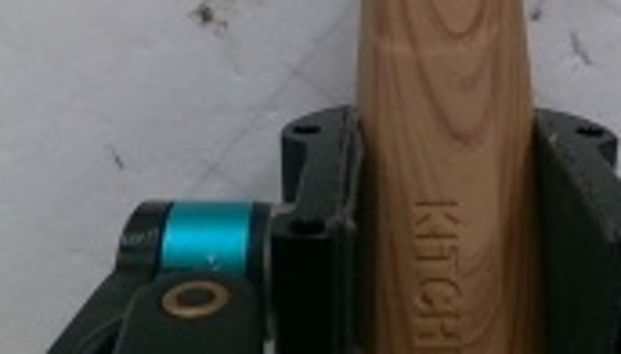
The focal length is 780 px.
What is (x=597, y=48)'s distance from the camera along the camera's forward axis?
0.118m

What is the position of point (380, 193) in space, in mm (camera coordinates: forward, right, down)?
(82, 8, 2)

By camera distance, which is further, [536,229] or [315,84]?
[315,84]

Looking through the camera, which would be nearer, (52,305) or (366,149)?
(366,149)

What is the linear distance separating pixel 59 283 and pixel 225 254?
0.046 metres

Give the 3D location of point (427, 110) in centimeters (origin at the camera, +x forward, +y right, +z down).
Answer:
(8.1, 1.2, -0.7)

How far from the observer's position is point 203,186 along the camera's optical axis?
115 mm

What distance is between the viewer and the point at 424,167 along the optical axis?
0.080 m

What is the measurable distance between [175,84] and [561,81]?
0.194 feet

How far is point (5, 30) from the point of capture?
0.126 m

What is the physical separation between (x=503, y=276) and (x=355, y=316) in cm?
1.5

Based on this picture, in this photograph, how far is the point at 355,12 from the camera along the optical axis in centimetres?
12.3

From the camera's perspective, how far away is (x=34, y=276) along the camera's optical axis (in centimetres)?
11.2

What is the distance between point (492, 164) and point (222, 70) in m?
0.054

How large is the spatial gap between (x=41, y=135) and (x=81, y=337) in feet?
0.185

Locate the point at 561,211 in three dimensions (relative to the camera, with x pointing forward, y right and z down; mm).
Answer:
(77, 25, 3)

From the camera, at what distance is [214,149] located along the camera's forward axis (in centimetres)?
11.7

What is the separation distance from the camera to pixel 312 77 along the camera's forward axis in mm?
120

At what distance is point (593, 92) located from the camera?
0.116 m

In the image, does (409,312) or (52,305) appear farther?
(52,305)

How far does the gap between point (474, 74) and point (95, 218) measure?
61 millimetres
